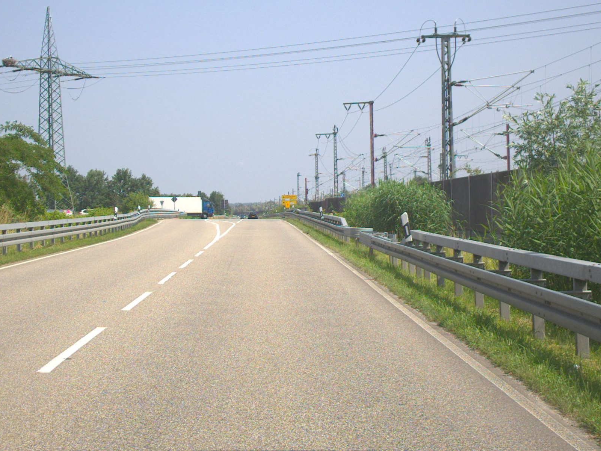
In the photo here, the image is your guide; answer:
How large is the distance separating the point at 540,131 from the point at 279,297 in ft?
17.0

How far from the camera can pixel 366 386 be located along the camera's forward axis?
1075cm

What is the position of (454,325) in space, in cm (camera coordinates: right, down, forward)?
(185, 119, 1548)

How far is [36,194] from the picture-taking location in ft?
157

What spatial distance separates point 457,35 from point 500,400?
5853 centimetres

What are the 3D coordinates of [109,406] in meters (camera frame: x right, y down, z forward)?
(-1.42, 1.34, 9.58)

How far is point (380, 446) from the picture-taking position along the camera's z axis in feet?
26.5

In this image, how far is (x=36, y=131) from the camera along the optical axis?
4657 cm

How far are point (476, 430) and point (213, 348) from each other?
5104 millimetres

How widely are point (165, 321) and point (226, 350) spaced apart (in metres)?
3.14

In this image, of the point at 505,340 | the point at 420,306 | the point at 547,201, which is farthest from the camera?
the point at 547,201

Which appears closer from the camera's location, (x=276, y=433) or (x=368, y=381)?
(x=276, y=433)

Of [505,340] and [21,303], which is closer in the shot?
[505,340]

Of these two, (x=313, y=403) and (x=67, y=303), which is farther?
(x=67, y=303)

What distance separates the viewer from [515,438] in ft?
27.4

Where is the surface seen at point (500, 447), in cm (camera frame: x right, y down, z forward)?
(126, 139, 812)

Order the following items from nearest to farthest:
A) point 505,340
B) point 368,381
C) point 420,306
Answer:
point 368,381
point 505,340
point 420,306

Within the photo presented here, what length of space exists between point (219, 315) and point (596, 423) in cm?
892

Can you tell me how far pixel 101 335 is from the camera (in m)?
14.3

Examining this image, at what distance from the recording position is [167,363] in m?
12.0

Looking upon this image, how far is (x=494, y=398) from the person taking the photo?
10065mm

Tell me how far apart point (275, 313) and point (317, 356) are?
4812 millimetres

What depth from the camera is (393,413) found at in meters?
9.31
